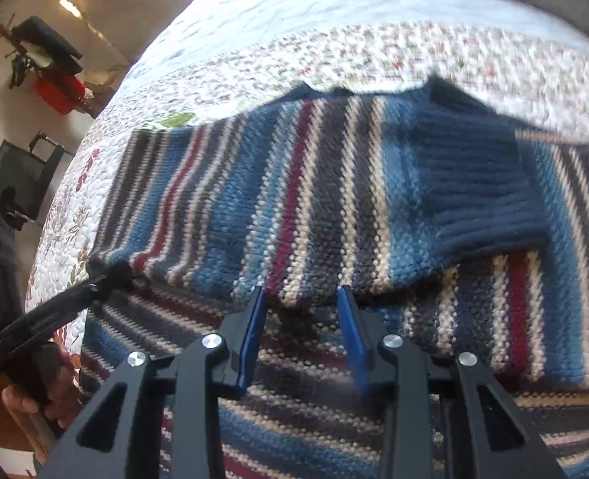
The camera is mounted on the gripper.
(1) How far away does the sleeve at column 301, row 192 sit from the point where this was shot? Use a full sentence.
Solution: Along the camera's viewing axis, the sleeve at column 301, row 192 is 14.5 cm out.
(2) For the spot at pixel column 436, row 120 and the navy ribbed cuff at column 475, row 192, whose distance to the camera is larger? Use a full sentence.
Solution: Between the spot at pixel column 436, row 120 and the navy ribbed cuff at column 475, row 192, the more distant from the lens is the spot at pixel column 436, row 120.
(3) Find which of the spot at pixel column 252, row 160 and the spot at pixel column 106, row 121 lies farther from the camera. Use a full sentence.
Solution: Comparing how far the spot at pixel column 252, row 160 and the spot at pixel column 106, row 121 are from the camera, the farther is the spot at pixel column 106, row 121.
